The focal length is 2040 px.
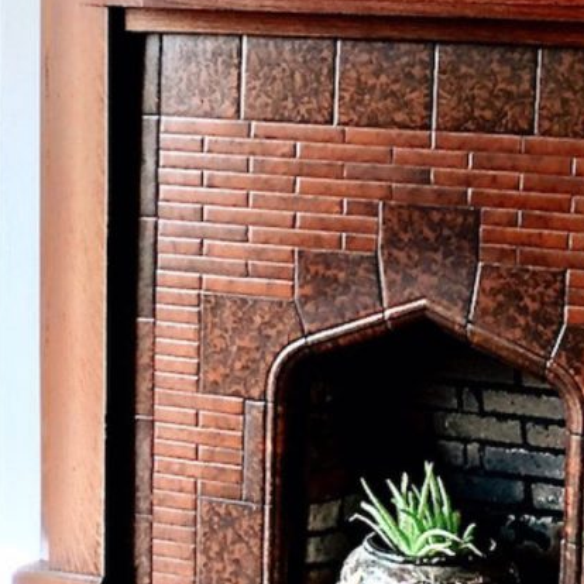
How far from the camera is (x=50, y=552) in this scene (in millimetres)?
3690

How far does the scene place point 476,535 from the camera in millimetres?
3486

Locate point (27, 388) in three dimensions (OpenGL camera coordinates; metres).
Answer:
(-0.49, -0.18, -3.80)

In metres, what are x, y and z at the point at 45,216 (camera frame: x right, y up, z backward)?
(-0.44, 0.13, -3.63)

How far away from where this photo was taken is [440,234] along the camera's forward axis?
3.34m

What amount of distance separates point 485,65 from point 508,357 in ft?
1.55

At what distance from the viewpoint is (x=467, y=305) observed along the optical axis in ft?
10.9

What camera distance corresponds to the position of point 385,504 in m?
3.82

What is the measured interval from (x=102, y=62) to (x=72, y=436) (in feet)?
2.17

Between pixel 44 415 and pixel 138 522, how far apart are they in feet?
0.85

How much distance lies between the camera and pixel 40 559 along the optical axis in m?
3.76

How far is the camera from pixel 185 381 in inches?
141

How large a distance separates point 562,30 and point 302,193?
20.8 inches

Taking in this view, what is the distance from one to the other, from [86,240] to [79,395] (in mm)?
277

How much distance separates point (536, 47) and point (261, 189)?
21.3 inches

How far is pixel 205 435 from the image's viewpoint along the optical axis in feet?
11.7

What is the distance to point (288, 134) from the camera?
343cm

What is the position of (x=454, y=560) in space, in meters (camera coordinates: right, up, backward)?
(0.27, -0.45, -3.38)
